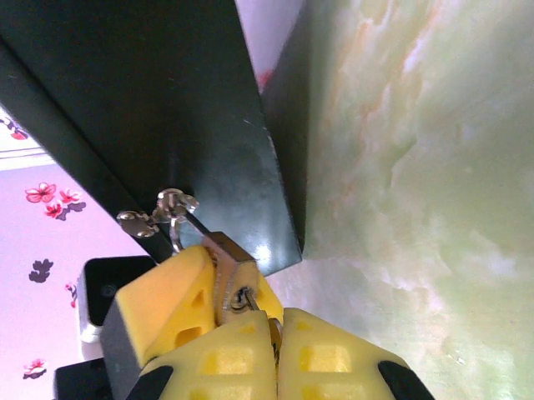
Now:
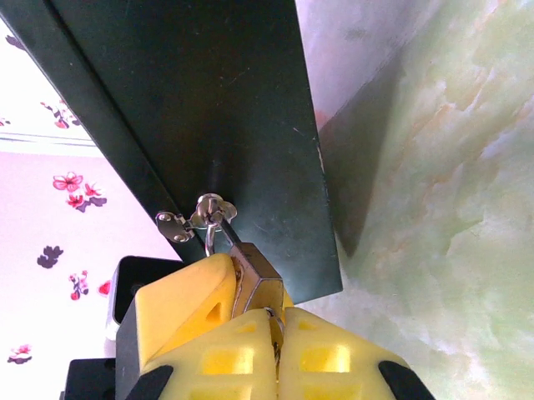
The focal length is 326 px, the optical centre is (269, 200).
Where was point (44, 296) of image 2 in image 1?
[44, 309]
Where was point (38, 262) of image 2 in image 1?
[31, 279]
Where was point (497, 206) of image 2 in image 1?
[427, 122]
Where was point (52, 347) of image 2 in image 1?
[64, 356]
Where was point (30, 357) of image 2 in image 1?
[44, 370]
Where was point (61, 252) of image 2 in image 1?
[51, 264]
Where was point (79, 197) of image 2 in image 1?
[57, 206]
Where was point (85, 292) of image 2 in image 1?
hidden
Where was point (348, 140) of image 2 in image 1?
[287, 88]
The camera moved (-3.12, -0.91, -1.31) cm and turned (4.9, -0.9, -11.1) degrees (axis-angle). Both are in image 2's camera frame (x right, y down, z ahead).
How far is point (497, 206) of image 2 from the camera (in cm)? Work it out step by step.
Same point in image 1: (427, 122)
Lens distortion: small
With the camera's turn undone = (427, 122) rotated by (-4.9, 0.9, 11.1) degrees = (441, 182)
Parallax in x = 441 - 497 = -56 px
Pixels from centre = 441 - 269 = 172 px
Depth = (focal length × move right - pixels from centre × move ahead) / parallax = (326 × (-3.12) - 172 × (-1.31)) / (-56) = (-1017.12 - (-225.32)) / (-56) = -791.8 / (-56) = 14.1 cm
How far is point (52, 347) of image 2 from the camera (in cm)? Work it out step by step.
Same point in image 1: (64, 356)
Lens distortion: small
With the camera's turn undone = (64, 356) rotated by (-4.9, 0.9, 11.1) degrees = (33, 346)
Parallax in x = 33 - 52 = -19 px
Pixels from centre = 33 - 269 = -236 px
Depth = (focal length × move right - pixels from centre × move ahead) / parallax = (326 × (-3.12) - (-236) × (-1.31)) / (-19) = (-1017.12 - 309.16) / (-19) = -1326.28 / (-19) = 69.8 cm
